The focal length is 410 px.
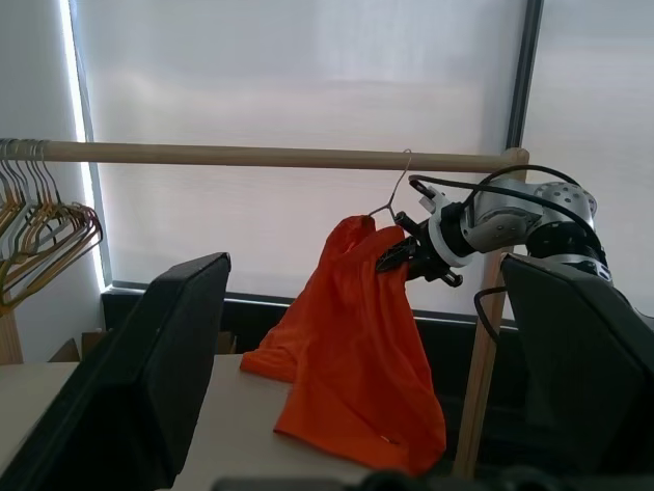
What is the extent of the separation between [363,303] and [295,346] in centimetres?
14.1

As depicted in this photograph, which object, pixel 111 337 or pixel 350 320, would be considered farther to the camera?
pixel 350 320

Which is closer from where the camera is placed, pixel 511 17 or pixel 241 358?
pixel 241 358

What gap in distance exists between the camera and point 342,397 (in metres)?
0.549

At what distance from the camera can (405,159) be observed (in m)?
0.553

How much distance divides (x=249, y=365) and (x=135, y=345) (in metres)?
0.597

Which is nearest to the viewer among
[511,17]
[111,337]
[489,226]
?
[111,337]

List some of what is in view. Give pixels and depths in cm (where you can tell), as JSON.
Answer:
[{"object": "wooden rod", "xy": [253, 157], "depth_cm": 62.8}, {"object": "orange shorts", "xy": [356, 338], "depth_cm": 56.6}, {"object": "wire hanger", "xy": [401, 178]}]

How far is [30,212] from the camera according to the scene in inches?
22.98

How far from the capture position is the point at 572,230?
14.34 inches

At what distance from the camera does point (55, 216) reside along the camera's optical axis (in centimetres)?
66.5

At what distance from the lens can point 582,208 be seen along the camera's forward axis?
0.380 metres

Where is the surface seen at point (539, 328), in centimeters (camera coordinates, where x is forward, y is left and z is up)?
(9.1, -4.7, -1.8)

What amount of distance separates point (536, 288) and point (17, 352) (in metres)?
0.809

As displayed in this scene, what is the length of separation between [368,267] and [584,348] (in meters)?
0.491

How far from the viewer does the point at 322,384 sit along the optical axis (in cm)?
56.4

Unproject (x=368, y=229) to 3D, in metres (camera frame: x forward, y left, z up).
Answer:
(0.622, -0.061, 0.024)

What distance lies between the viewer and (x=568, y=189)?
15.70 inches
